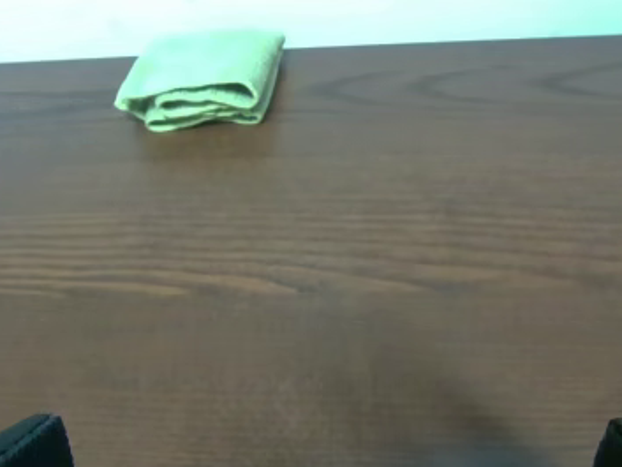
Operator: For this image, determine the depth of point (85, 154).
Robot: Close to 46.8 centimeters.
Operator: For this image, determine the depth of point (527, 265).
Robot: Close to 33.0 centimeters.
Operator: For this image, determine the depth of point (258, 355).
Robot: Close to 29.6 centimeters.
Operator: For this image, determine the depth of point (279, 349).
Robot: Close to 29.8 centimeters.
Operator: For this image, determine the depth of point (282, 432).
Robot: Close to 26.0 centimeters.
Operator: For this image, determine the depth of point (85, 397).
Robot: Close to 28.5 centimeters.
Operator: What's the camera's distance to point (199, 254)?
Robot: About 36.0 centimeters.
